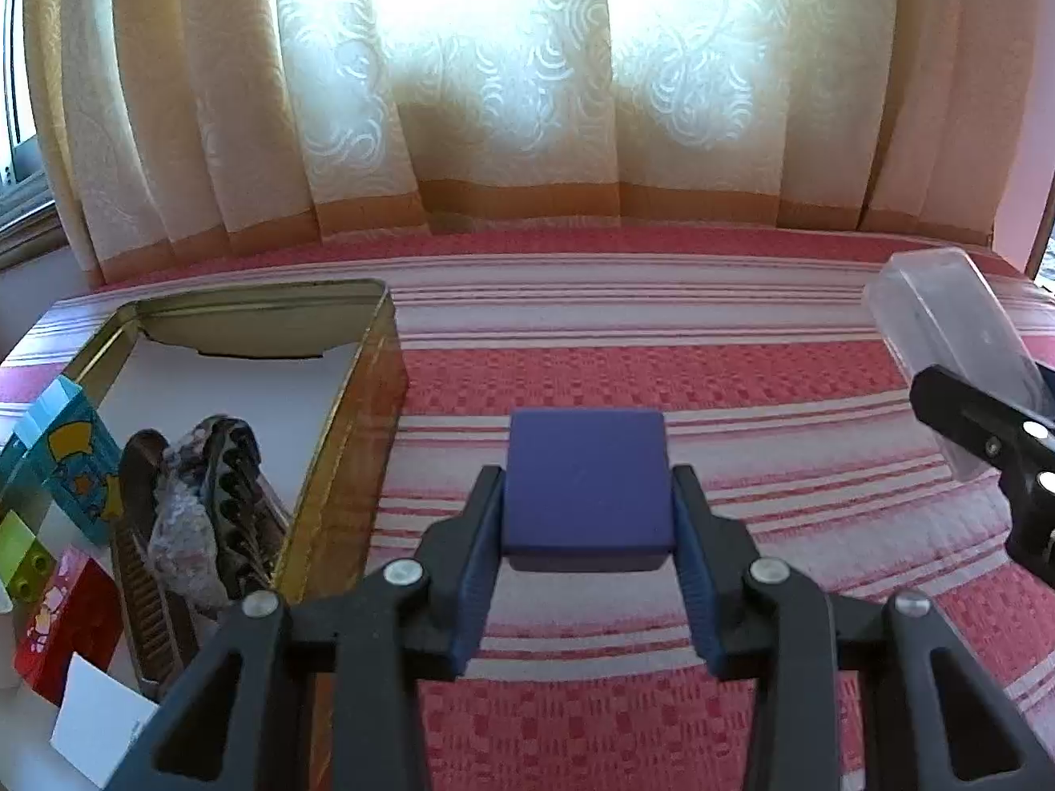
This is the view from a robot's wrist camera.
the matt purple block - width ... 37 millimetres
